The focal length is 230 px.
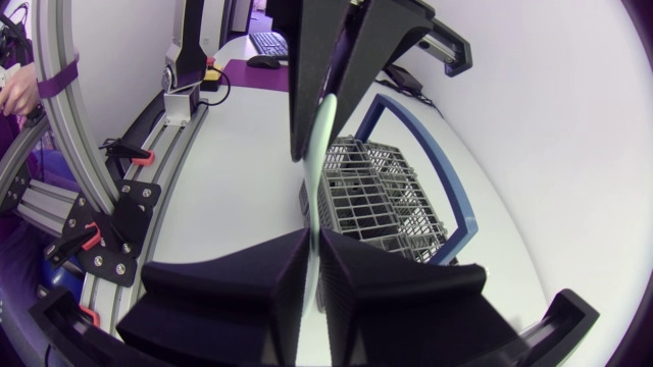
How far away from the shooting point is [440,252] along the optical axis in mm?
168

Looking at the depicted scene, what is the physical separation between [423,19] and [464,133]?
0.899 meters

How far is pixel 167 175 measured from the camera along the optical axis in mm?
307

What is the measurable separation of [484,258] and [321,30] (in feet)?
1.793

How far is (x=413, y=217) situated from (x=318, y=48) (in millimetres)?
244

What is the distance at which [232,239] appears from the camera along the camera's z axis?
310mm

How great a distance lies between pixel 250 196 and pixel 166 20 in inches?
94.93

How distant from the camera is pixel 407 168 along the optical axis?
32.9 cm

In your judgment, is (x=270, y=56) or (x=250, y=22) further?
(x=250, y=22)

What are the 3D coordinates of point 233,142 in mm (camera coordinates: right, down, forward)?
(-174, -61, 456)

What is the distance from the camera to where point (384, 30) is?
0.077 metres

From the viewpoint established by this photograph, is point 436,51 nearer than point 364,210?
Yes

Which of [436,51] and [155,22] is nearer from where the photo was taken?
[436,51]

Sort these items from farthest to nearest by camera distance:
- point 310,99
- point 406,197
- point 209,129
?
point 209,129 > point 406,197 > point 310,99

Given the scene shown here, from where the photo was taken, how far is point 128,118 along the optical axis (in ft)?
4.917

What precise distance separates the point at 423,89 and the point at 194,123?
1.075 meters

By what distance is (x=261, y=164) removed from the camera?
0.431 meters

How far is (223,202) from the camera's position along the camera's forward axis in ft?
1.151

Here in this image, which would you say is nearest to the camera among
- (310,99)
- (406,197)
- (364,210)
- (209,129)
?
(310,99)

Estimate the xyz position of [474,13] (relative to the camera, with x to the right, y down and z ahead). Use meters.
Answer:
(0.677, -0.679, 0.643)

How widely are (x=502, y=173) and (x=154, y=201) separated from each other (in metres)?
0.912

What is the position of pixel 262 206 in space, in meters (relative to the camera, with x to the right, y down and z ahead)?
(-0.088, 0.056, 0.366)

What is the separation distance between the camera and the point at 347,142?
1.118ft
